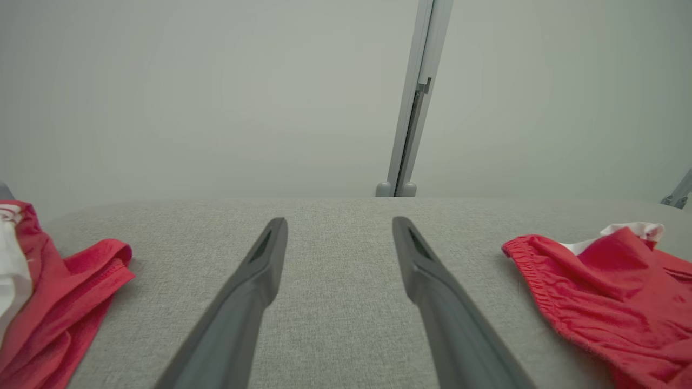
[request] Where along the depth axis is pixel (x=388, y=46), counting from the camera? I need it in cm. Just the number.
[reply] 55.5
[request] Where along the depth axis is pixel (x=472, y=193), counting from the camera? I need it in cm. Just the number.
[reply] 78.7
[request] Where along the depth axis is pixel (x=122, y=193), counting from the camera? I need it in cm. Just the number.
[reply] 64.2
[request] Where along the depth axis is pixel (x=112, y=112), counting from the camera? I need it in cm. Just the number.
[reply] 54.4
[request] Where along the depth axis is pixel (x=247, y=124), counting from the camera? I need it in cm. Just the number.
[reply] 59.9
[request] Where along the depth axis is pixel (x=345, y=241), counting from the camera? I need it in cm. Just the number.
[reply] 28.2
